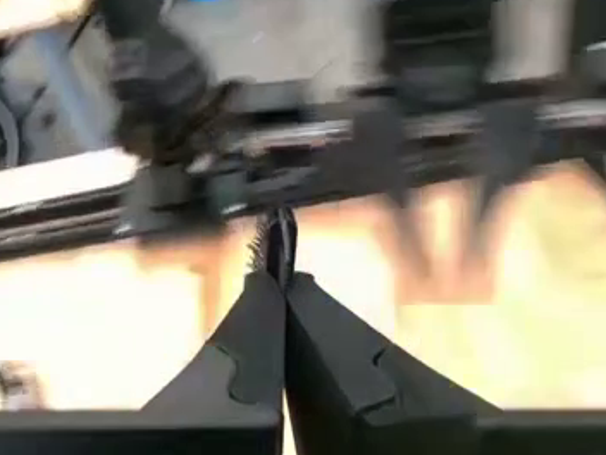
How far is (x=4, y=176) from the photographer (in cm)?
66.0

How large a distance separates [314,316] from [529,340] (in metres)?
0.338

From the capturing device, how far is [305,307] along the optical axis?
0.292 feet

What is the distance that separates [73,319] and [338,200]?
0.259m

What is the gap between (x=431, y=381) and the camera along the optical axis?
2.67 inches

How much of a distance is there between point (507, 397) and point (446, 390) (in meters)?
0.321

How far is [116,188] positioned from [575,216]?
1.399 ft

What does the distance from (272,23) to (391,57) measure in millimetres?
3072

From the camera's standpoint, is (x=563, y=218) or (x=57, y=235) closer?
(x=563, y=218)

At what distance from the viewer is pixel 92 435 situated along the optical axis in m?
0.033

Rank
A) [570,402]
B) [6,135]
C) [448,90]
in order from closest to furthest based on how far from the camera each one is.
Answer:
[448,90] → [570,402] → [6,135]

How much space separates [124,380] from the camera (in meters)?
0.406

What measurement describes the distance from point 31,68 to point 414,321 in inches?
109.23

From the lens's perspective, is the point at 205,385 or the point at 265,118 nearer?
the point at 205,385

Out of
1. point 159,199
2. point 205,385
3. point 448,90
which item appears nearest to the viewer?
point 205,385

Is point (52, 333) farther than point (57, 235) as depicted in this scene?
No

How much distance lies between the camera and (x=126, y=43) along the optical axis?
42.6 centimetres

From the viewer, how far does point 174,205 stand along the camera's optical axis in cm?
51.2

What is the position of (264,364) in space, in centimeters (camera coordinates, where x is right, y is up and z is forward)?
(-0.5, -1.7, 7.0)

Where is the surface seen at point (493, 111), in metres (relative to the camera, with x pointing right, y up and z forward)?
(0.073, 0.045, 0.226)

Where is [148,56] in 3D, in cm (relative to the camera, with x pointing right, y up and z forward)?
(-12.3, 13.7, 43.0)

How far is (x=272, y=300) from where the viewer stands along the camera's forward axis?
9.2 cm

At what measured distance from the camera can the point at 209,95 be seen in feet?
1.583
